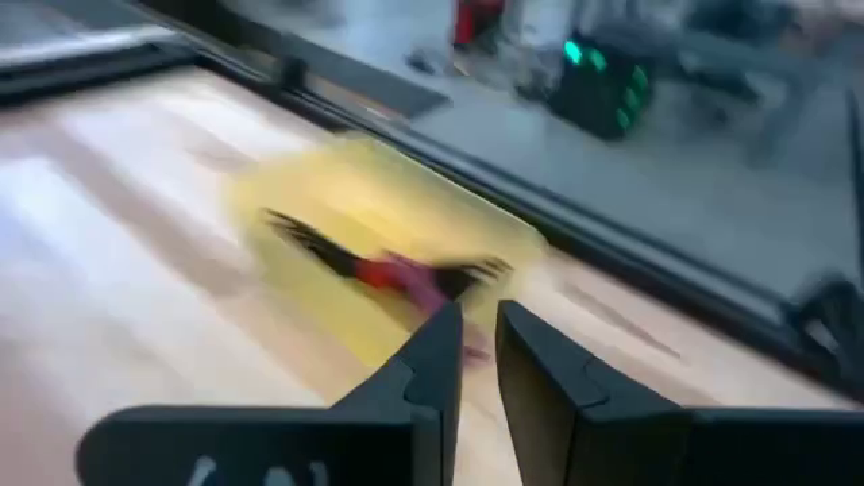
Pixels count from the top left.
lens-to-yellow tray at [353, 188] distance: 38.3 centimeters
TCP lateral offset to the yellow tray: 8.6 centimeters left
